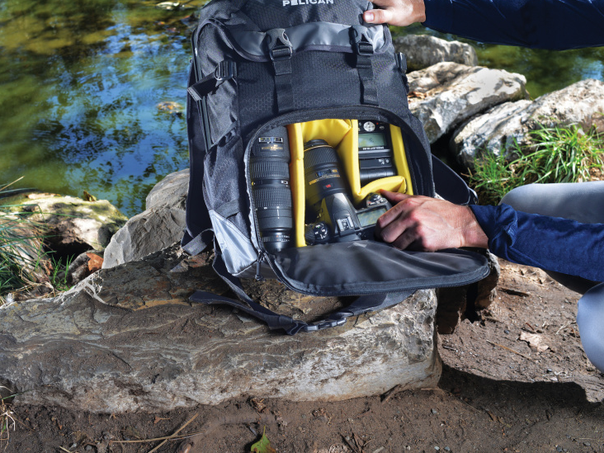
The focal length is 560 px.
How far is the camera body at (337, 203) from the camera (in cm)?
188.0
